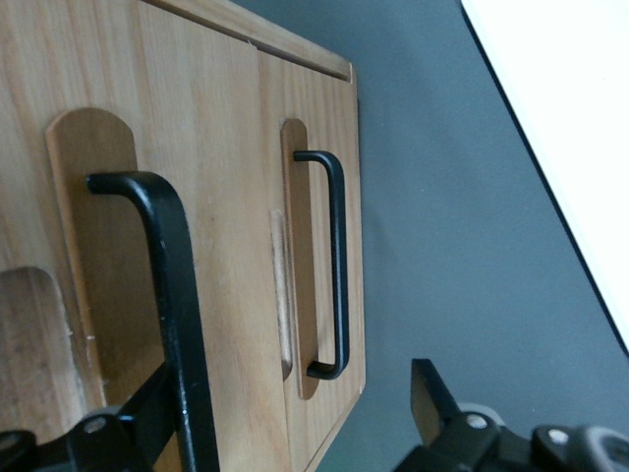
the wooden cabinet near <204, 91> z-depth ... 184 mm.
